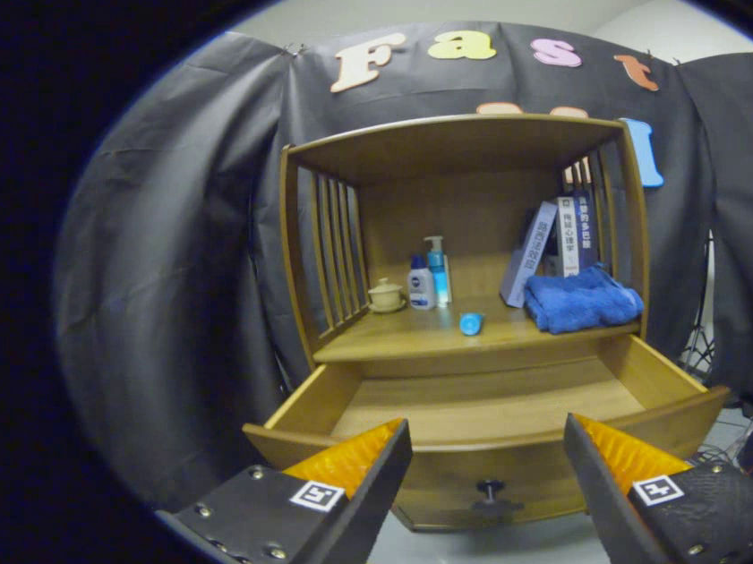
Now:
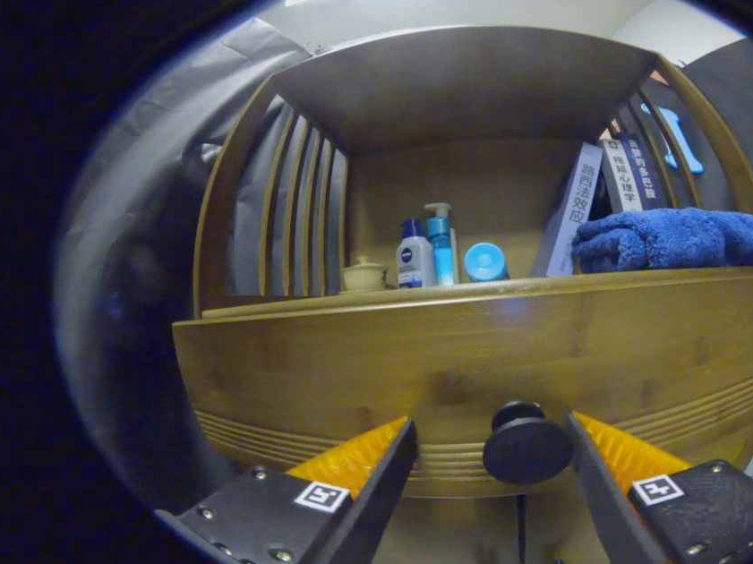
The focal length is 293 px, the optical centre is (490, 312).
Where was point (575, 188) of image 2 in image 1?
[531, 241]
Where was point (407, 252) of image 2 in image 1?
[416, 280]
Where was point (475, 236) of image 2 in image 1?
[462, 258]
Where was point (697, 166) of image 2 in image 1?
[657, 180]
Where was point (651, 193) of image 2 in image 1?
[587, 244]
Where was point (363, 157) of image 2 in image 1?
[368, 188]
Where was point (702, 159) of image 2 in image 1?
[664, 172]
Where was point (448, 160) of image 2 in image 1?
[439, 193]
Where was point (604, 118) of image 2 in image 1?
[570, 160]
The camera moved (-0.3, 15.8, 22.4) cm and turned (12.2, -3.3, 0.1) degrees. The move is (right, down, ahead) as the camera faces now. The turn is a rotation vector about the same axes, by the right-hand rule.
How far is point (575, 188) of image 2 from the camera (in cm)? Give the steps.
Match in image 1: (531, 241)
Lens distortion: too large to triangulate
Estimated depth ≈ 35.7 cm
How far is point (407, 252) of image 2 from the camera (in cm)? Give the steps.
Match in image 1: (416, 280)
Lens distortion: too large to triangulate
Estimated depth ≈ 42.8 cm
